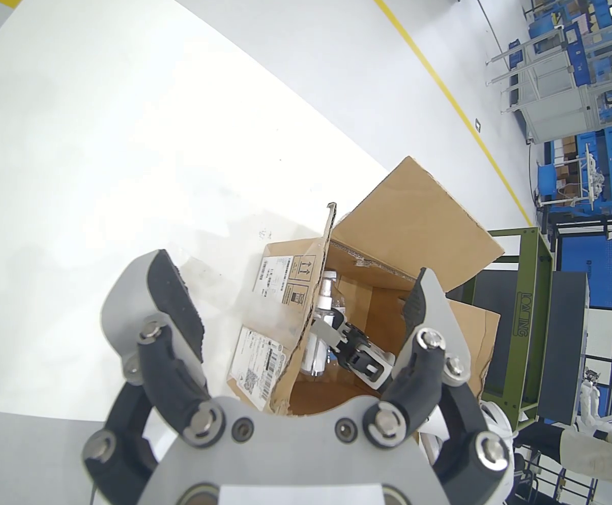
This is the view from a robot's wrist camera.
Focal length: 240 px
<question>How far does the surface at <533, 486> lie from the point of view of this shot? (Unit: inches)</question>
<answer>95.2</answer>
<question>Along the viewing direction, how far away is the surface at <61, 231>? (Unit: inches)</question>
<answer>10.4</answer>
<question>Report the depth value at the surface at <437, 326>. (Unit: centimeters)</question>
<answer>9.2</answer>
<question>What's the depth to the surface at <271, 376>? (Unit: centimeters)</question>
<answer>26.9</answer>
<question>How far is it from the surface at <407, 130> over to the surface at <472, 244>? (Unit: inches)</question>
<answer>69.6</answer>
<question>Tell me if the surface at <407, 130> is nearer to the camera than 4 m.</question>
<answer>yes</answer>
